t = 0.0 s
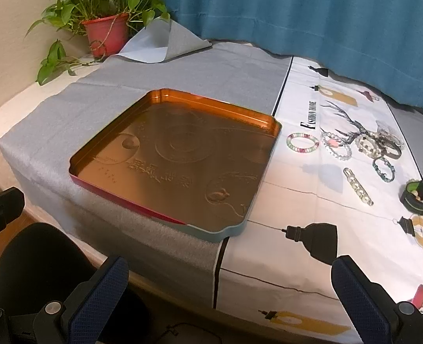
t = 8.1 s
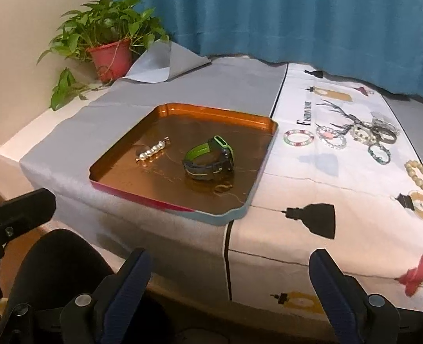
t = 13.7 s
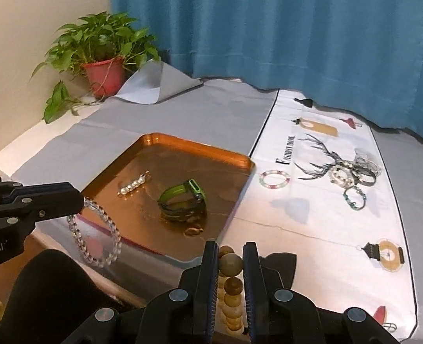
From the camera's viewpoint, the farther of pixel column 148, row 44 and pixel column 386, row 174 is pixel column 148, row 44.
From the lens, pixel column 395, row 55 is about 467 mm away.
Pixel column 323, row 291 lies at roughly 254 mm from the camera.
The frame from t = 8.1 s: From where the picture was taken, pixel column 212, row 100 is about 545 mm away.
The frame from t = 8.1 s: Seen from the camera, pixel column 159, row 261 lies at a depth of 359 mm.
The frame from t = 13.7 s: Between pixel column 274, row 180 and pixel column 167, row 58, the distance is 636 mm.
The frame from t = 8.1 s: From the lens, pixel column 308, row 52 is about 692 mm away.
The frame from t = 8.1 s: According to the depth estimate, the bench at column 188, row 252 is 304 mm from the camera.
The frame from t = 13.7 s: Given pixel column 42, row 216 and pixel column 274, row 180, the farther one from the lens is pixel column 274, row 180.
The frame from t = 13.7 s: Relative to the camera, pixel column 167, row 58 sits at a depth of 805 mm.
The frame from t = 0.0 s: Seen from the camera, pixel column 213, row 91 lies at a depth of 486 mm.
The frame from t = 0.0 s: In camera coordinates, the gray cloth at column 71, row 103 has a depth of 451 mm.
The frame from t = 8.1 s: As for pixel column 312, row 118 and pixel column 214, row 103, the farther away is pixel column 214, row 103.
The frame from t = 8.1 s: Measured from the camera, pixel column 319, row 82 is 645 mm away.
